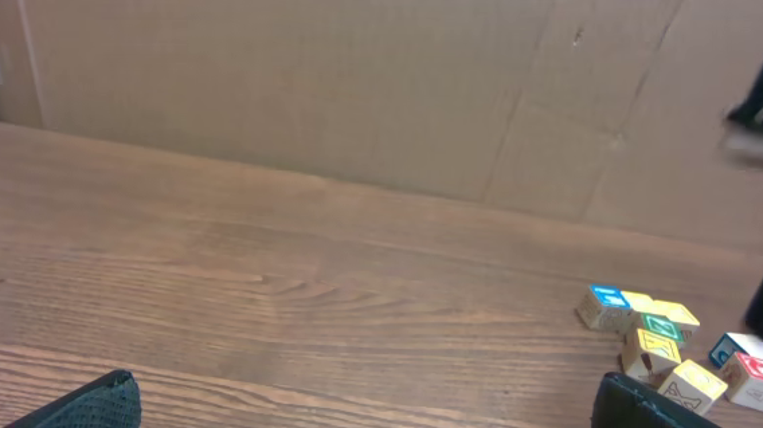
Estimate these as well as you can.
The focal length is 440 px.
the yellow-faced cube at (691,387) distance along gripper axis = 0.170 metres
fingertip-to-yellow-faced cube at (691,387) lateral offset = 0.246 metres to the right
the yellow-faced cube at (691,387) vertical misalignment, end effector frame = 0.166 metres down
